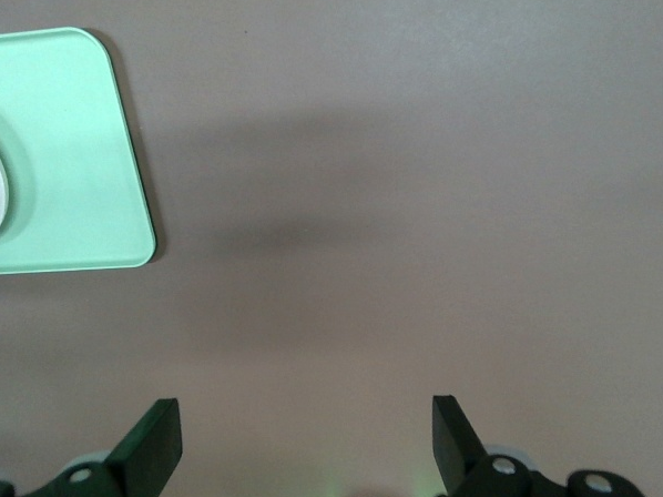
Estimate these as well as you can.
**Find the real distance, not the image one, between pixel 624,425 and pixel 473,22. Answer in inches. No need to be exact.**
21 in

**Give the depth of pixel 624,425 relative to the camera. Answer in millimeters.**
559 mm

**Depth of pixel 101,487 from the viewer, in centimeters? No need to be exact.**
10 cm

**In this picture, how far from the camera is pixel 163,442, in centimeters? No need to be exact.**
13 cm

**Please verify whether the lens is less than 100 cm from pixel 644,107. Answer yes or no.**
yes

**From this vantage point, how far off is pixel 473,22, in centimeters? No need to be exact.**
40 cm

